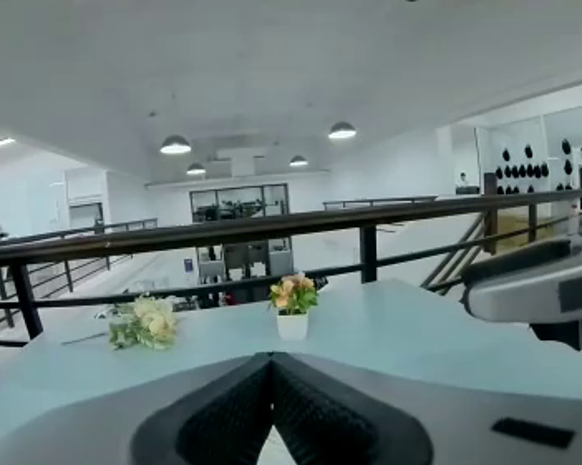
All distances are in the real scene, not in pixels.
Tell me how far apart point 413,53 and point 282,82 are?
2229 mm

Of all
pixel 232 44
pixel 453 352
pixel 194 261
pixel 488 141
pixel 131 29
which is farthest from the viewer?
pixel 194 261

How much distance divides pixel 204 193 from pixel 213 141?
152.3 centimetres

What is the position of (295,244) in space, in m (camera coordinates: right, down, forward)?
(0.162, 0.394, 7.847)

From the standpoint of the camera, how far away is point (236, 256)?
24.787ft

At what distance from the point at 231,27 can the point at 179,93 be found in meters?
1.665

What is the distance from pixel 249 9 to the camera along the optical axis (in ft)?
7.748

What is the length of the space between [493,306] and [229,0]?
3481mm

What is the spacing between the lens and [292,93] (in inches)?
173.62

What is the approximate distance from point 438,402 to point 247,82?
4.696 m

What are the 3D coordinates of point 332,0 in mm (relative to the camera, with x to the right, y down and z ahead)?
(566, -2790, 2361)

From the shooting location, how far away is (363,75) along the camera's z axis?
13.027 ft

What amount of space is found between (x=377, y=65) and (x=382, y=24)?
0.976 m

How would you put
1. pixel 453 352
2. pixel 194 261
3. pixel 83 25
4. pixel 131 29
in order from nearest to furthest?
1. pixel 453 352
2. pixel 83 25
3. pixel 131 29
4. pixel 194 261

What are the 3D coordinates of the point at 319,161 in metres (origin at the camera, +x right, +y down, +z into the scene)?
(0.800, -1.954, 6.789)

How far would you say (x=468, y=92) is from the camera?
2.954 meters

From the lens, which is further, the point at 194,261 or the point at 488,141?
the point at 194,261

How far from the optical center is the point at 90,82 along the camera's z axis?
8.397 feet

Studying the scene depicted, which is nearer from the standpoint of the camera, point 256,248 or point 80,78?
point 80,78

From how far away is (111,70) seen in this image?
266.8 cm

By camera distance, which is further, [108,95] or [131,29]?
[108,95]

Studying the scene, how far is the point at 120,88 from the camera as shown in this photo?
3.117 m

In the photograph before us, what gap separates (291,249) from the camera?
314.39 inches
